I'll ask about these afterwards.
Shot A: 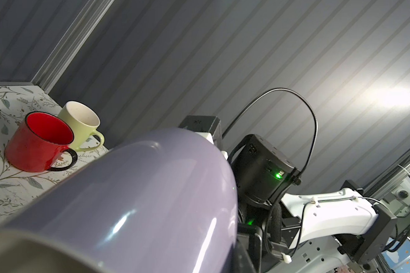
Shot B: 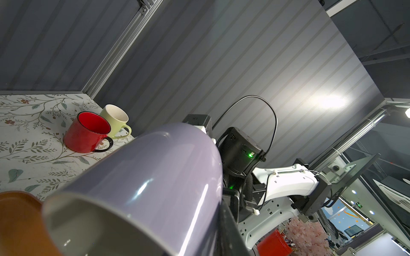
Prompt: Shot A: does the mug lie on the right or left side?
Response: Left

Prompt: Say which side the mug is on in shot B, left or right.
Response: Left

